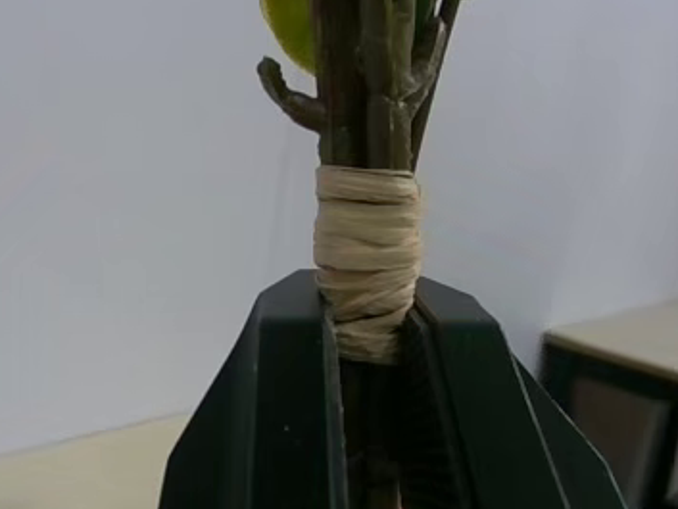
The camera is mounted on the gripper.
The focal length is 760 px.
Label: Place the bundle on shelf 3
1. Guess how far the tied stems located at (x=362, y=14) is from the lens. (Unit: millimetres) Reply in plain English.
The tied stems located at (x=362, y=14) sit about 88 mm away.
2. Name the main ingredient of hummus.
Chickpeas
3. What's the straight distance from the tied stems located at (x=362, y=14) over to the spot at (x=410, y=363), in millimetres? Reply in plain English.
Looks like 41 mm.
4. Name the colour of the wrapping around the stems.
The wrapping is beige.
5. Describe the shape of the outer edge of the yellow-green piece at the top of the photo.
Its outer edge is curved and rounded.
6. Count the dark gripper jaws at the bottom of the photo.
Two jaws
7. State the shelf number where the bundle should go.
Shelf 3
